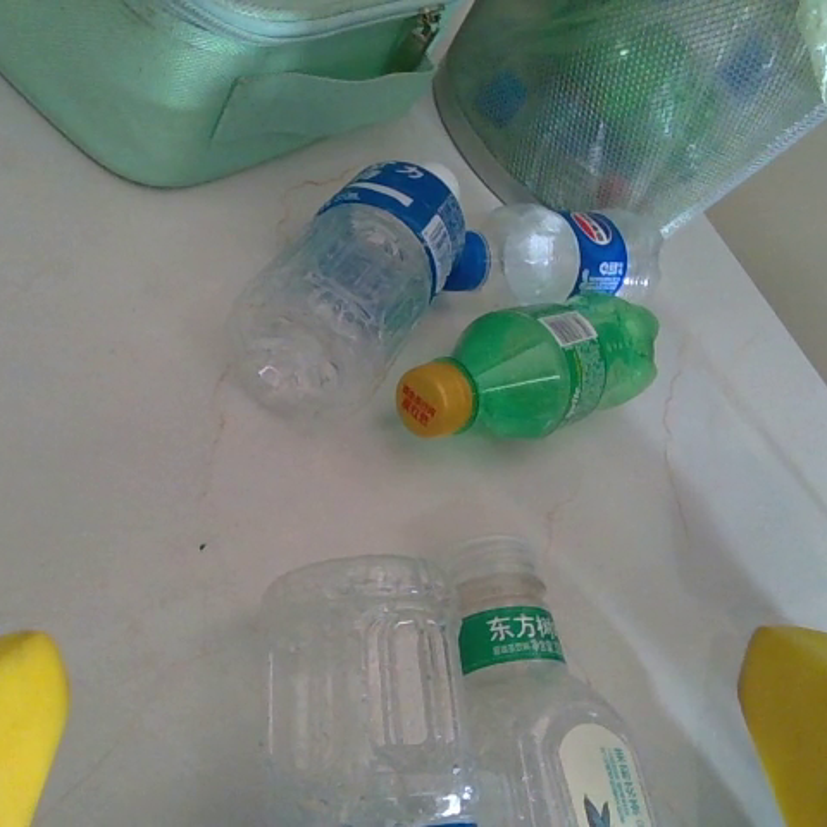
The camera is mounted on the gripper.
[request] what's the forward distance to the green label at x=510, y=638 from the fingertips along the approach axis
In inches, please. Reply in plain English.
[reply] 4.0 inches more.
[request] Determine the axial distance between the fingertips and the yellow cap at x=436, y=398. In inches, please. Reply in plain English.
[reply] 6.8 inches or so.
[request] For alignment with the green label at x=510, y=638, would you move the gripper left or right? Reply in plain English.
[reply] Going by the photo, right.
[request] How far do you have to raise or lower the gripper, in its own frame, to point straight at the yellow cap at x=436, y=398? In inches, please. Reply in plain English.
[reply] Go 1.5 inches down.
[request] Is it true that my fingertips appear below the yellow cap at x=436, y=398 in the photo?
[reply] Yes.
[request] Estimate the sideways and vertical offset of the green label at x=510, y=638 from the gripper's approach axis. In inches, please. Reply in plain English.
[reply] It's 1.5 inches right and 3.7 inches down.
